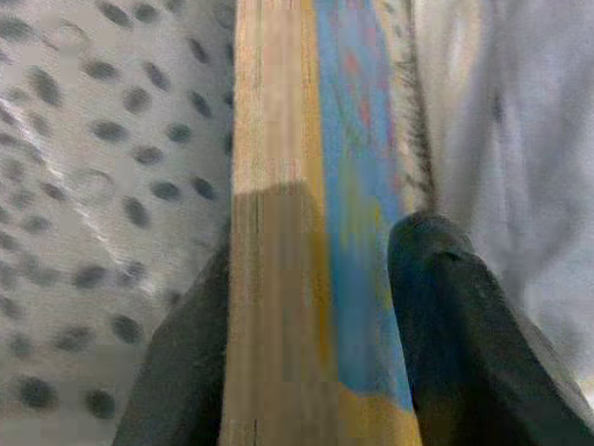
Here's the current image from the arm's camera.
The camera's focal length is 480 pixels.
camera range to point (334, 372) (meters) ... 0.073
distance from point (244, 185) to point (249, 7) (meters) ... 0.037
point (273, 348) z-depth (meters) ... 0.063
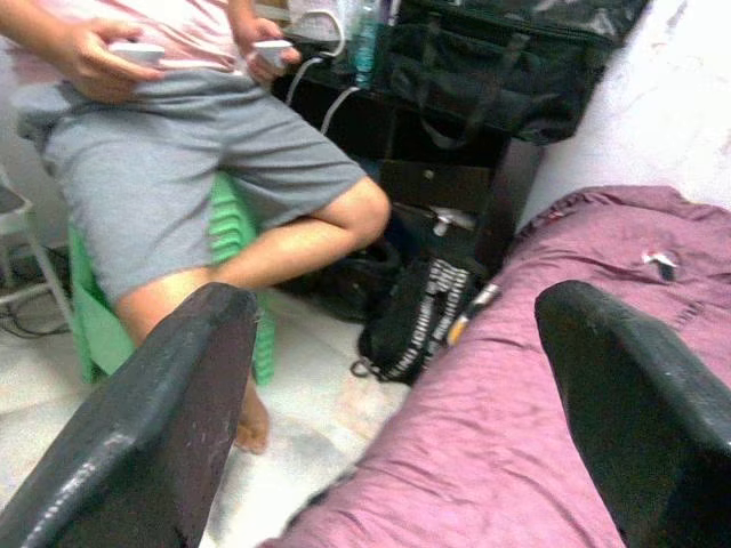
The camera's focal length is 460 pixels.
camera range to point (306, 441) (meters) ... 1.004
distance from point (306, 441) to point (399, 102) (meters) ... 0.783
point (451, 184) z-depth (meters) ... 1.090
